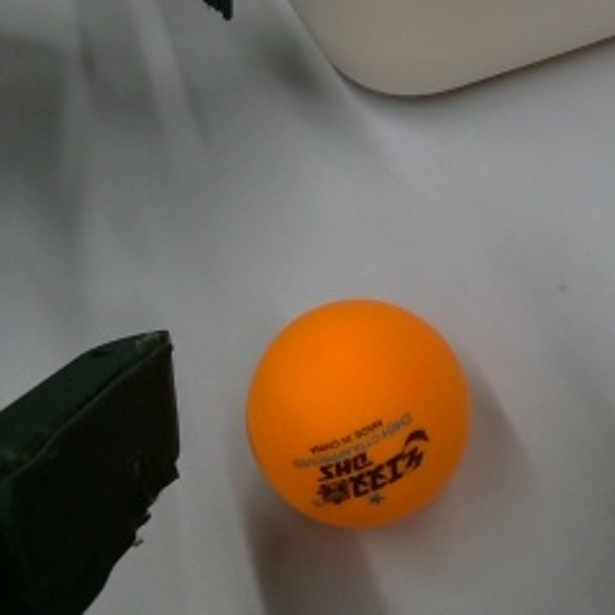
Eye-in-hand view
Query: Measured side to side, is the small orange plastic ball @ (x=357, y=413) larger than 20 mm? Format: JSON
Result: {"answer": true}
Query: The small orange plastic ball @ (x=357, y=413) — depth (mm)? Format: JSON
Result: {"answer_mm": 84}
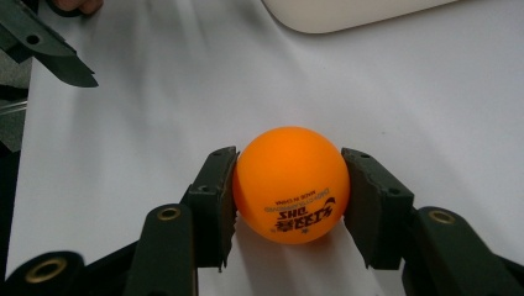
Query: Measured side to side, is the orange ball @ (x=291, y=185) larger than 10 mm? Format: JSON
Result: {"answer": true}
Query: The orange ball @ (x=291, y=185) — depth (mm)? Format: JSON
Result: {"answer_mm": 65}
